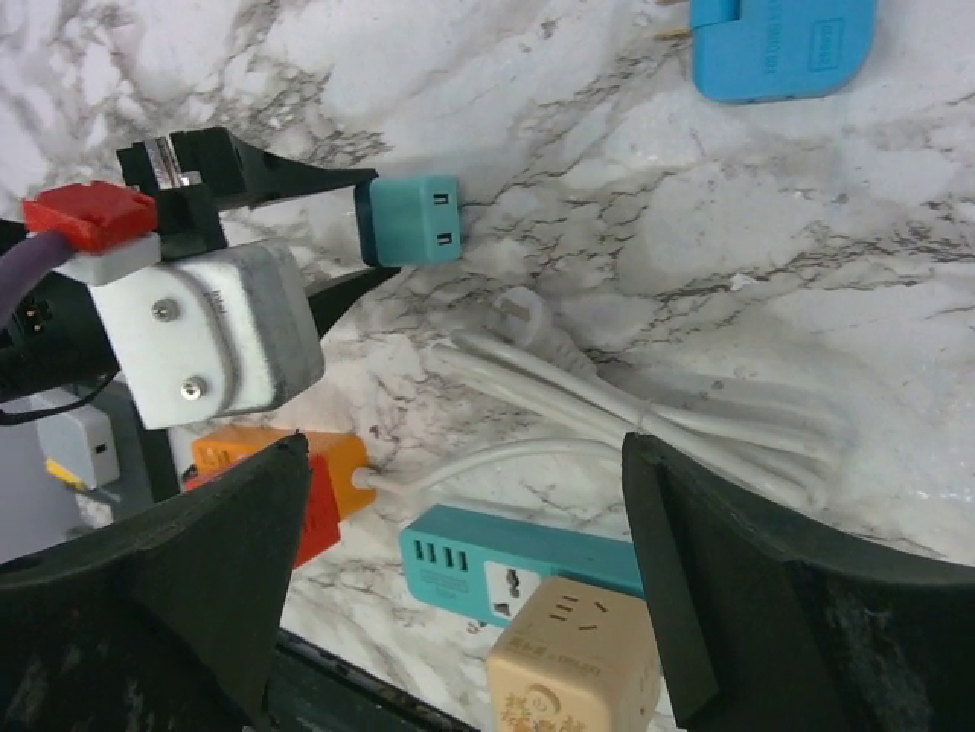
In the image, is the small blue adapter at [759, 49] down or up with respect to the teal socket block at [407, 214]?
[1] up
[2] down
-> [1]
Considering only width, is the teal socket block at [407, 214] narrow enough to pass between fingers opened to 0.8 inches?
[1] No
[2] Yes
-> [1]
To bring the teal power strip over to the small blue adapter, does the robot need to move it down or up in the image?
[1] down
[2] up
-> [2]
Does the small blue adapter have to move farther from or closer to the camera to get to the teal power strip?
[1] closer
[2] farther
-> [2]
The teal power strip stays put; if you carried the small blue adapter there, would you move it right or left across the image?
[1] left
[2] right
-> [1]
